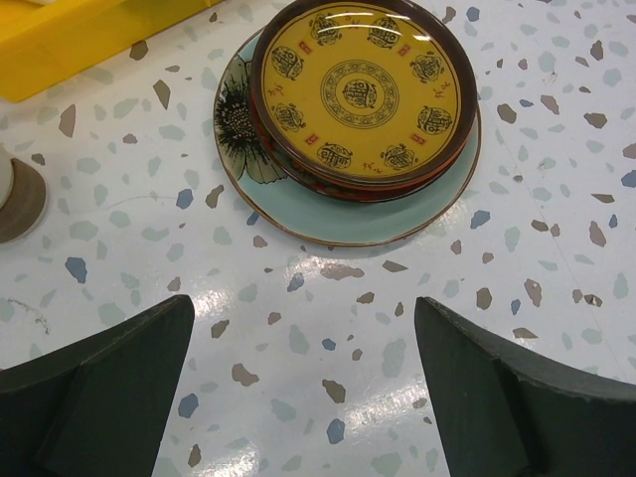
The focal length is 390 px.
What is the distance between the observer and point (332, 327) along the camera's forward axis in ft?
0.892

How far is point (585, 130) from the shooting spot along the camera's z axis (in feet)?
1.046

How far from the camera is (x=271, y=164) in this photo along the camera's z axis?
0.285 metres

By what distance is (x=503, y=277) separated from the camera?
0.942ft

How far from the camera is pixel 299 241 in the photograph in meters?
0.284

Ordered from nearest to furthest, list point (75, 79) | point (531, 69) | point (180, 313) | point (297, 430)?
point (180, 313)
point (297, 430)
point (75, 79)
point (531, 69)

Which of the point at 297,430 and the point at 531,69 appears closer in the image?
the point at 297,430

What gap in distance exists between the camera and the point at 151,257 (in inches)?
10.85

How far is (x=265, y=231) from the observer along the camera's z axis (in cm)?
28.5

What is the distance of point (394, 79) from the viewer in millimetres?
272

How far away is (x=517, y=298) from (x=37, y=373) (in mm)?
288

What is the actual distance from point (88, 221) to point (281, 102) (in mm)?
164

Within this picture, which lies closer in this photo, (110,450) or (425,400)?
(110,450)

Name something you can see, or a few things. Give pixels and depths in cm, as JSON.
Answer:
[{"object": "brown-yellow plate", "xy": [360, 94], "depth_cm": 26.6}, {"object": "pale green-blue plate", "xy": [328, 214], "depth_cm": 27.2}, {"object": "black-red bowl", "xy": [397, 185], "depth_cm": 24.2}]

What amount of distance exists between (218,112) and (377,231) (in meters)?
0.141

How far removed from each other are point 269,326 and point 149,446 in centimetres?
15.9

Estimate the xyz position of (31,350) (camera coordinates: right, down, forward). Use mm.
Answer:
(-197, 73, 258)

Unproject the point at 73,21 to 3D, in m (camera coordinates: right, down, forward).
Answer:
(-0.166, -0.146, 0.254)
